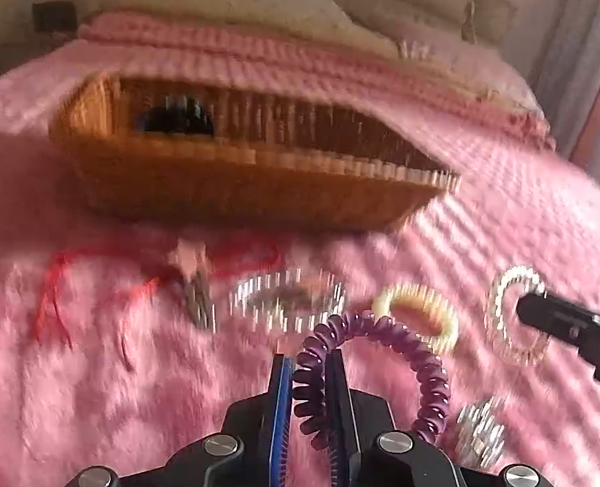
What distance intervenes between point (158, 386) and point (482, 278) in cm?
25.4

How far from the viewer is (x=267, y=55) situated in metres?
0.97

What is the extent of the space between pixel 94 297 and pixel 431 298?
0.20 meters

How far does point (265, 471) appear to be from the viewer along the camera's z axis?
0.07 metres

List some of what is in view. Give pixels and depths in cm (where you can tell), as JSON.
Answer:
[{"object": "purple coil hair tie", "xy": [397, 342]}, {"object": "black watch", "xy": [174, 117], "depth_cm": 28.1}, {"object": "silver brooch", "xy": [479, 428], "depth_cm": 17.4}, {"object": "wicker basket", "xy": [244, 178], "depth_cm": 23.5}, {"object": "clear bead bracelet", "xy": [284, 297]}, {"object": "star clip", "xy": [189, 264], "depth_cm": 21.2}]

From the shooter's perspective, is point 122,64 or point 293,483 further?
point 122,64

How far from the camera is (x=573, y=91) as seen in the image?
1772 mm

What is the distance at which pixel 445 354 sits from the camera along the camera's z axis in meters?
0.22

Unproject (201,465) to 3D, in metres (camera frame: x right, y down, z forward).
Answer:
(-0.019, 0.042, 0.068)

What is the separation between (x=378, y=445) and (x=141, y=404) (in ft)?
0.35

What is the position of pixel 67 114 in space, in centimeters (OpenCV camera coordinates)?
(-13.9, -7.9, 20.8)

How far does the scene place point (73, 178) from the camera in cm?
26.6

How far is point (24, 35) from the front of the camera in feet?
4.38

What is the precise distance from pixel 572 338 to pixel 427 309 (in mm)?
105

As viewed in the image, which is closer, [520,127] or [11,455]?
[11,455]

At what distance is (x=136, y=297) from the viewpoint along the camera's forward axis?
0.19 meters

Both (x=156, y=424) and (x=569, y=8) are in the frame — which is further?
(x=569, y=8)

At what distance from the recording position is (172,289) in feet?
0.67
